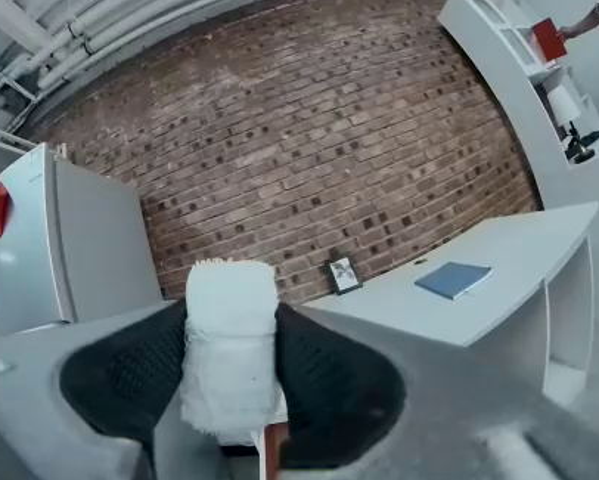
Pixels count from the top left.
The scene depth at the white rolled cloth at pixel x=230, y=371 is 8.9 cm.
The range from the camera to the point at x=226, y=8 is 93.0 cm.
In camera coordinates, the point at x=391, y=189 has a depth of 103.5 cm.
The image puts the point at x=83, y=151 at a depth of 88.4 cm.
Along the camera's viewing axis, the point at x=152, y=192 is 93.9 cm out.
